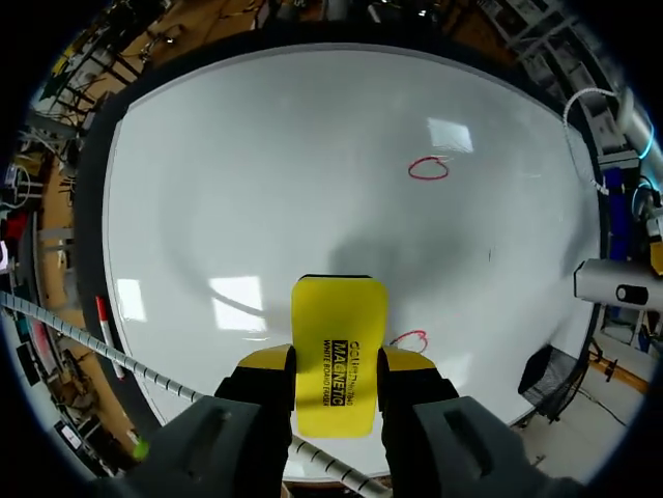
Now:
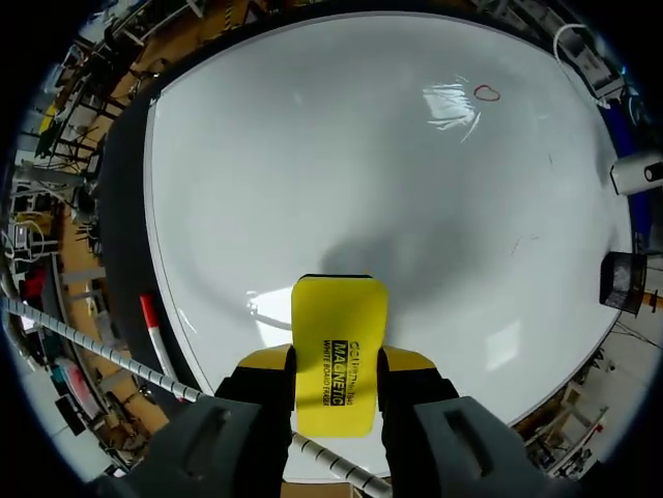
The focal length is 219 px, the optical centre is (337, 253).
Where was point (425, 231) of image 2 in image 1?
[289, 318]
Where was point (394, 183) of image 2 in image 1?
[269, 270]
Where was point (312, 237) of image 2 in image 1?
[202, 298]
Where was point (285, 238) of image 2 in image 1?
[185, 293]
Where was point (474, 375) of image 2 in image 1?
hidden
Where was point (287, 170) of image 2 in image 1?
[190, 238]
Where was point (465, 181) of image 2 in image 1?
hidden
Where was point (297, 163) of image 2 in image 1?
[198, 234]
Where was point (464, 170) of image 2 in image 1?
[349, 267]
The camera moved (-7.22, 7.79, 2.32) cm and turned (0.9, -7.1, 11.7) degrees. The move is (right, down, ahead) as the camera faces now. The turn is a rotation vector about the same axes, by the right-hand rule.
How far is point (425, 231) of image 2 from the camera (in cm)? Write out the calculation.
Same point in image 1: (289, 318)
Lens distortion: small
Without the rotation = (289, 318) rotated by (-0.9, 7.1, -11.7) degrees = (331, 326)
Shift in y = 326 - 231 = 95 px
Pixels from centre = 326 - 253 = 73 px
Depth = (focal length · move down - pixels from centre · move ahead) / shift = (219 · 7.79 - 73 · 2.32) / 95 = (1706.01 - 169.36) / 95 = 1536.65 / 95 = 16.2 cm
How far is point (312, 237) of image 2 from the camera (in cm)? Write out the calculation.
Same point in image 1: (202, 298)
Lens distortion: too large to triangulate
Depth by eye ≈ 15.9 cm
